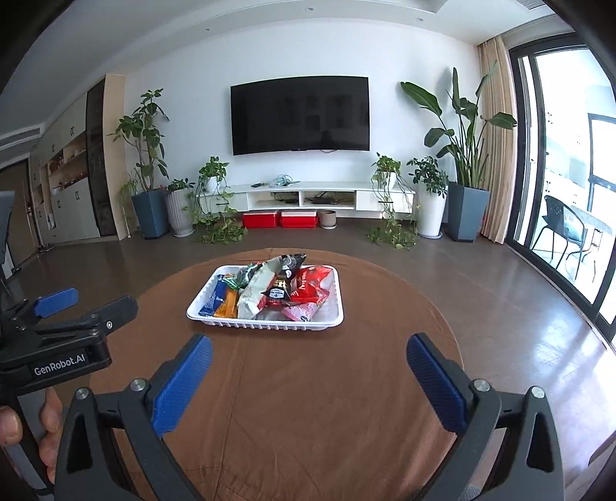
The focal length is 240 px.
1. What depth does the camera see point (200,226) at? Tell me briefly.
The depth is 2.33 m.
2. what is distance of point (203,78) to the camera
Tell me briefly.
It's 1.70 m away.
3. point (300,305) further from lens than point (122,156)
no
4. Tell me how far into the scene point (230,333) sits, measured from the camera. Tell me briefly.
It's about 0.38 m away.
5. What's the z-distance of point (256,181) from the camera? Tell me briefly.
Looks like 2.25 m.
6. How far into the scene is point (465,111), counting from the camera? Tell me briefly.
1.53 m.
